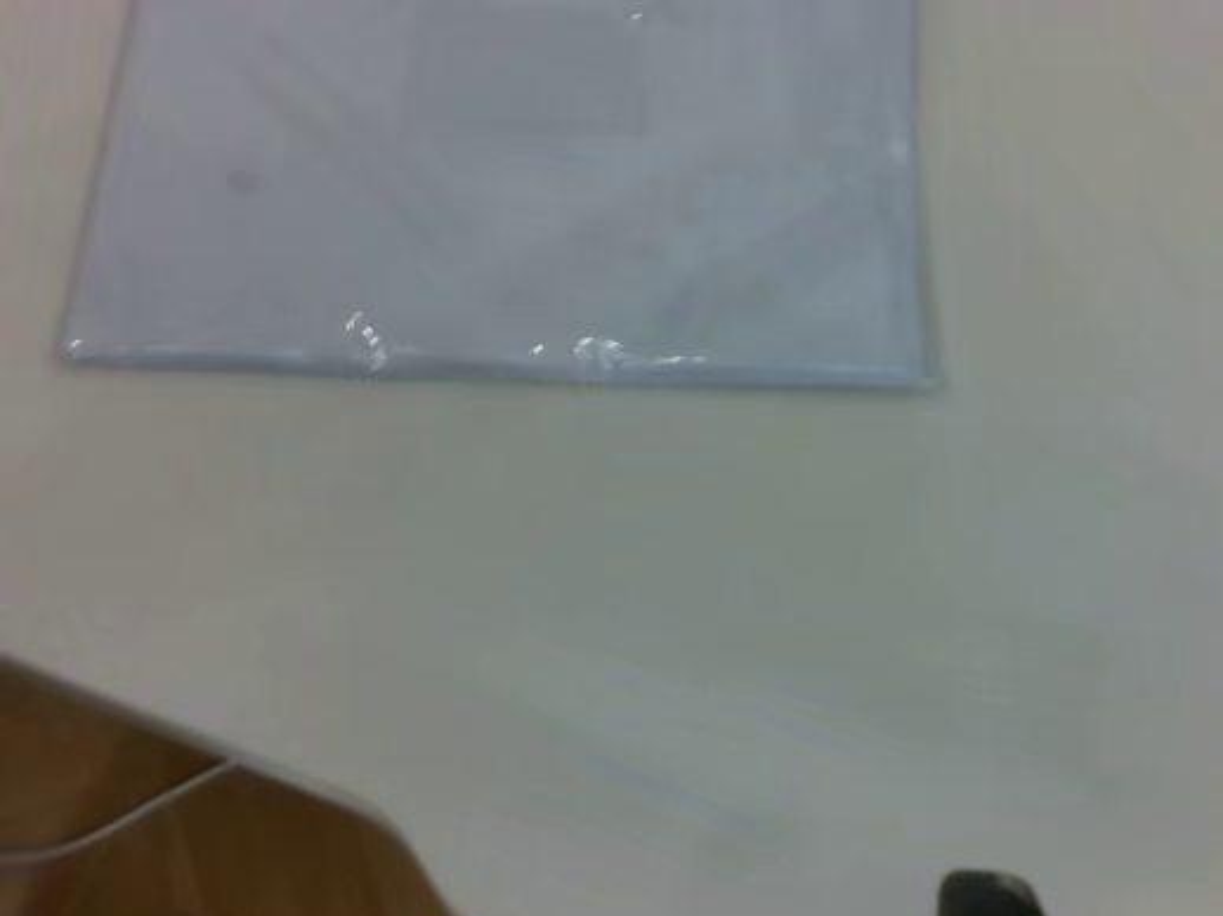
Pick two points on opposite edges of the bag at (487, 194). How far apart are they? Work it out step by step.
Actual size: about 31.8 cm
Edges: (93, 194), (919, 194)
Apparent size = 919 - 93 = 826 px
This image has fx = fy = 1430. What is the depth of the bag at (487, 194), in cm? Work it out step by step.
Depth = focal length * actual size / apparent size = 1430 * 31.8 / 826 = 55.1 cm
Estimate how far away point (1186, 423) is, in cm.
53.9
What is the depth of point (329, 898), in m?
1.117
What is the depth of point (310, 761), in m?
0.465
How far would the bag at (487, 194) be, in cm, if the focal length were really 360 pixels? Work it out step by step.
Depth = focal length * actual size / apparent size = 360 * 31.8 / 826 = 13.9 cm
